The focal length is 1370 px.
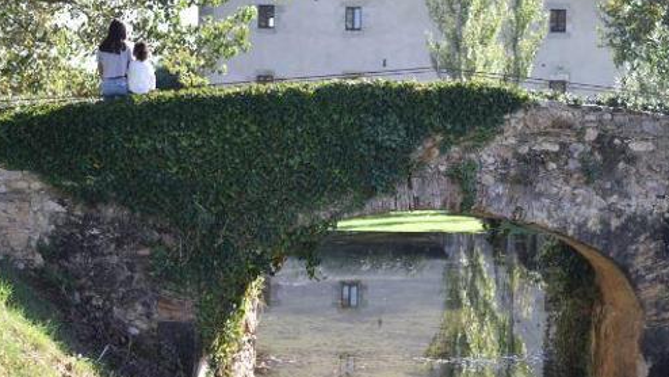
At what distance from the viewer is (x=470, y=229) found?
36640mm

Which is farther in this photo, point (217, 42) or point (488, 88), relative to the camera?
point (217, 42)

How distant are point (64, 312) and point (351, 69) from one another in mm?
29989

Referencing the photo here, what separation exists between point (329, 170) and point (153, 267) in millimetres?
2059

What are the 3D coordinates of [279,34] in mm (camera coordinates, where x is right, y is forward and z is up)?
(-1738, 43401, 4880)

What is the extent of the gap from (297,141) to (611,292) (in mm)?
4615

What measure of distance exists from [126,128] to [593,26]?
31.8 metres

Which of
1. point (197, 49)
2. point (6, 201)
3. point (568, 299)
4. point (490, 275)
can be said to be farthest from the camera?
point (490, 275)

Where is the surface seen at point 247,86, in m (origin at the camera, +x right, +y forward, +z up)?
(-0.92, 14.49, 1.08)

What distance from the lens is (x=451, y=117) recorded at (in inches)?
561

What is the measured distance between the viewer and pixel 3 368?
10605mm

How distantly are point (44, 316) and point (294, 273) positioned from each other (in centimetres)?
1784

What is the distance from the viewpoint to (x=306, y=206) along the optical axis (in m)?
14.3

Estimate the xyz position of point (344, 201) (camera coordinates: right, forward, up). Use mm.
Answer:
(107, 14271, -134)

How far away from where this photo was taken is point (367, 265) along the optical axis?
30.8 m

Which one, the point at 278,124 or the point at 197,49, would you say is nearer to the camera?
the point at 278,124

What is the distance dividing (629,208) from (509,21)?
25.6 m

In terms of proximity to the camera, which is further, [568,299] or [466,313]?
[466,313]

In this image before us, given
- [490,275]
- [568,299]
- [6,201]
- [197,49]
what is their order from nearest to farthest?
[6,201] < [568,299] < [197,49] < [490,275]

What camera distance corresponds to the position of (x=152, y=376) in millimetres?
13597

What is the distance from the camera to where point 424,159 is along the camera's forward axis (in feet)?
47.0

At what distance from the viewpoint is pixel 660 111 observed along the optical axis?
16.0 meters

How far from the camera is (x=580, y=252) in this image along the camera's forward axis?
16541 mm
